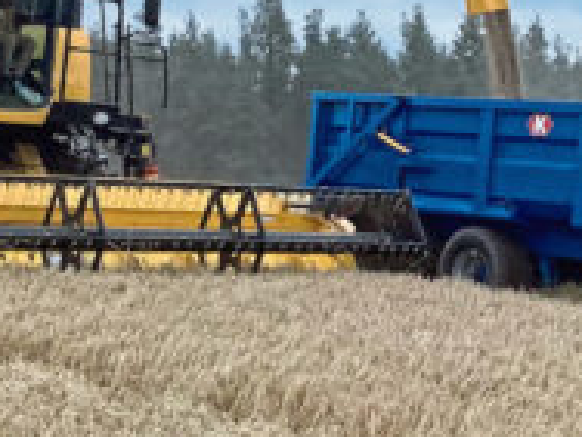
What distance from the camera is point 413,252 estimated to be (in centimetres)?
1022

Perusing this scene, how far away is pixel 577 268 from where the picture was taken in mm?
10855

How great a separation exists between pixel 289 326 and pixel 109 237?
263cm

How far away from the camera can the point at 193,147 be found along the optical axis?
5354 cm

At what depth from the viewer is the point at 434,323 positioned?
6.99m

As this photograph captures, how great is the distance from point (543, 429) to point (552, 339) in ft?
7.22

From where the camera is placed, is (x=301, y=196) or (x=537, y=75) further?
(x=537, y=75)

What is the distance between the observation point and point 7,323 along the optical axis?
6.45 meters

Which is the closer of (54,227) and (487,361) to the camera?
(487,361)

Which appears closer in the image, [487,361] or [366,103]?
[487,361]

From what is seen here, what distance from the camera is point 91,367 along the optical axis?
572 centimetres

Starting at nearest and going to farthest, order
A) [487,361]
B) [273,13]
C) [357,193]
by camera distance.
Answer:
1. [487,361]
2. [357,193]
3. [273,13]

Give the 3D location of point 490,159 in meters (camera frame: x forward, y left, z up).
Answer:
(10.78, -1.49, 0.44)

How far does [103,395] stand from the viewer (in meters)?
5.01

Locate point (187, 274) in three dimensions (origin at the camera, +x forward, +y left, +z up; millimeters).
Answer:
(8628, 596, -322)

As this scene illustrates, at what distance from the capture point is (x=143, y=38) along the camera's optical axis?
32.4ft

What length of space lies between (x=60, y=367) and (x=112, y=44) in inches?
207

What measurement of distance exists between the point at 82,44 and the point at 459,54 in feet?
155

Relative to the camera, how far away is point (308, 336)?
20.8 ft

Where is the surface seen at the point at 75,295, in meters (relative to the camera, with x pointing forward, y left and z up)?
(7.34, 1.05, -0.38)

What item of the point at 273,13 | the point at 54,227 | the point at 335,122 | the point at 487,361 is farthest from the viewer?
the point at 273,13

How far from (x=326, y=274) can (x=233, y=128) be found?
147 feet

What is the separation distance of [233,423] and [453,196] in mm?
6824
